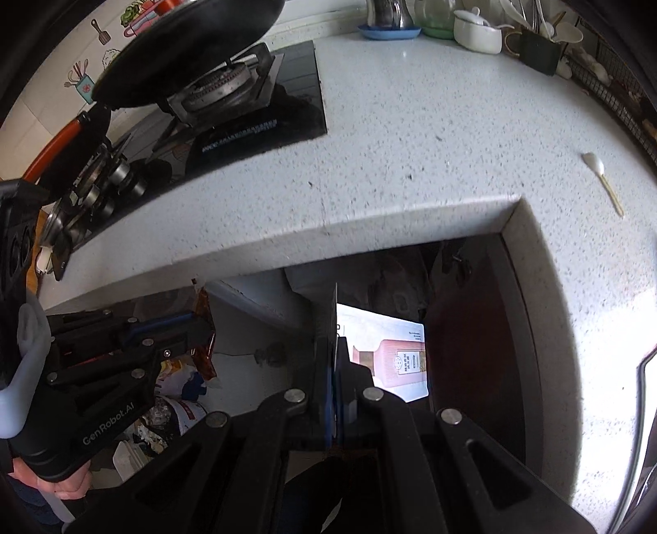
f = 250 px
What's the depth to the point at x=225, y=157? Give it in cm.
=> 21.3
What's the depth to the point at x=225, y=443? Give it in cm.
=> 5.7
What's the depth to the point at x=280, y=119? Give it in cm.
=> 21.5
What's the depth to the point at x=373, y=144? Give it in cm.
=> 17.8
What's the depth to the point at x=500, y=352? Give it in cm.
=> 20.4
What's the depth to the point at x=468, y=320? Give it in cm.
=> 30.4
